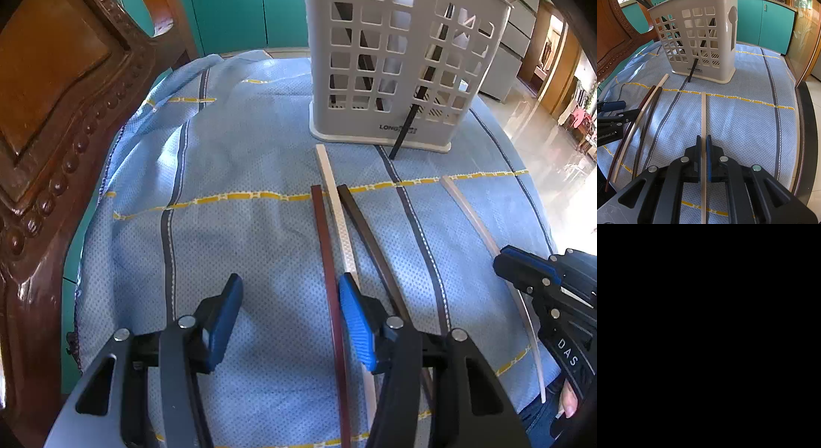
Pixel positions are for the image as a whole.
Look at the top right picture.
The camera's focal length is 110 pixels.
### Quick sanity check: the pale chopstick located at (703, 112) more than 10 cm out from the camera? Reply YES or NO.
YES

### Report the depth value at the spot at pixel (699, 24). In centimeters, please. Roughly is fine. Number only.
11

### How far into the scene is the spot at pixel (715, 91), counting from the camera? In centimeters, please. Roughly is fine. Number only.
17

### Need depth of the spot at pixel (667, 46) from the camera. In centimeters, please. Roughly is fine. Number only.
16

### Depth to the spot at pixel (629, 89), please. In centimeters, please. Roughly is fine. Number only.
19

